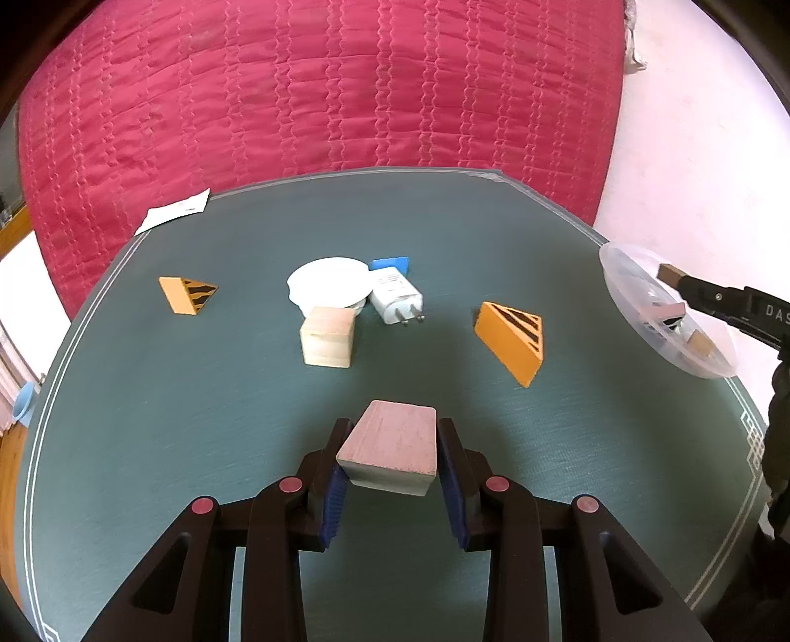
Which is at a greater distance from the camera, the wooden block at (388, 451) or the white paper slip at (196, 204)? The white paper slip.
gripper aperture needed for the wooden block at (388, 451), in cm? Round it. 3 cm.
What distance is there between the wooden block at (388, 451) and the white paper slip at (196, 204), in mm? 568 mm.
